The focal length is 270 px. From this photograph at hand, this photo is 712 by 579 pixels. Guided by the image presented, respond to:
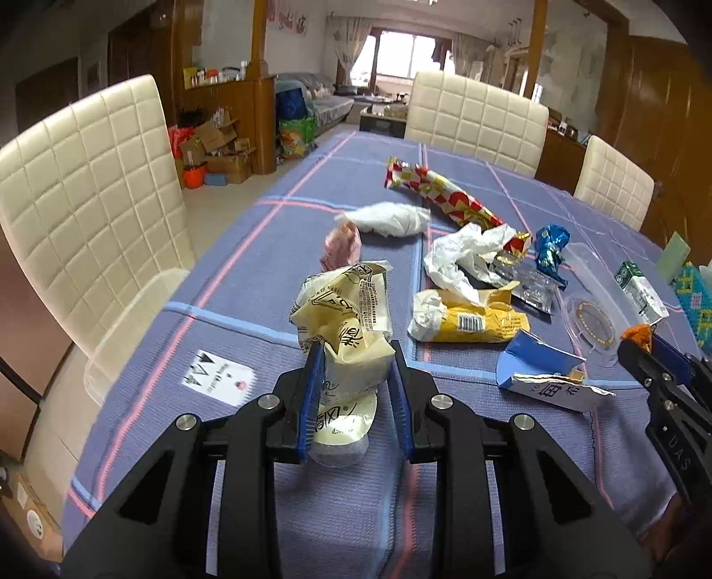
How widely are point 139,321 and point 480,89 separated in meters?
0.923

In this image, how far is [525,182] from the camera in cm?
48.1

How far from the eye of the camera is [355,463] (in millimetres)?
116

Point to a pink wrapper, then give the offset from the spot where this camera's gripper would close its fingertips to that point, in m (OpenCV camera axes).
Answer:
(340, 245), offset (-0.010, -0.061, 0.045)

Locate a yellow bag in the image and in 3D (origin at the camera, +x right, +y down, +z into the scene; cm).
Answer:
(471, 321), at (7.4, 2.2, 16.3)

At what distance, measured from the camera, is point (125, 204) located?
1.189ft

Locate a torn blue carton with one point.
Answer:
(542, 374)

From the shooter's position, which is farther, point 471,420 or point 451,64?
point 451,64

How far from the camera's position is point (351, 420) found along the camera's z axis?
109 millimetres

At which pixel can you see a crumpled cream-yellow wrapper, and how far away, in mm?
(345, 329), 114 mm

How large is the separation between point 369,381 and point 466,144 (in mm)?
726

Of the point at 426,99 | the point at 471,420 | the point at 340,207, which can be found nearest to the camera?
the point at 471,420

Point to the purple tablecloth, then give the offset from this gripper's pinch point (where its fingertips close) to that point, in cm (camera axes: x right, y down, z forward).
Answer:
(249, 276), offset (-8.1, -4.2, 7.1)

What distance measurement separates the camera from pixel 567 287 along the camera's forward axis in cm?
23.6

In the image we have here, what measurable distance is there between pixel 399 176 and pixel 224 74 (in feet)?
7.999

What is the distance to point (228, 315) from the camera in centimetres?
17.4

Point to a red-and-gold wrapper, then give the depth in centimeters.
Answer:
[440,191], 27.9 centimeters

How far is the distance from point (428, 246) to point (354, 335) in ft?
0.547

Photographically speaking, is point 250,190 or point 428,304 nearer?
point 428,304

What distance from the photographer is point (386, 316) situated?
12.9 centimetres

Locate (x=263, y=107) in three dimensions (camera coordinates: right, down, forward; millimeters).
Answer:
(-734, -1426, 1763)

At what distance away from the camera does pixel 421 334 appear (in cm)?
16.7

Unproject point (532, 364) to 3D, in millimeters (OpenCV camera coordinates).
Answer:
(128, 57, 163)
